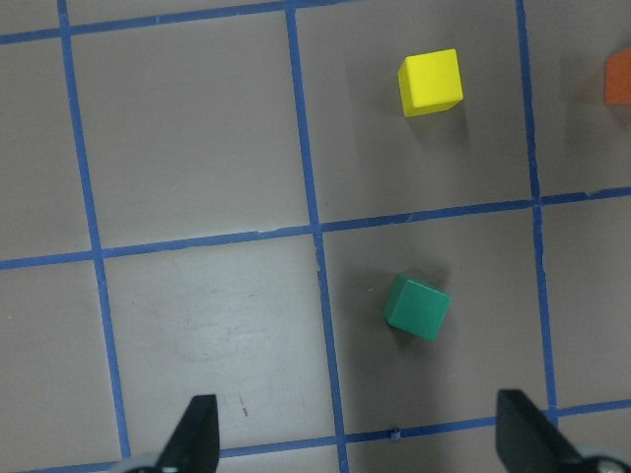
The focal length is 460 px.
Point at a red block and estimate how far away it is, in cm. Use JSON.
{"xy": [616, 98], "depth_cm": 47.0}
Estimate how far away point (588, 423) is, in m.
0.510
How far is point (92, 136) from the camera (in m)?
0.483
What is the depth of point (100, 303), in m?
0.494
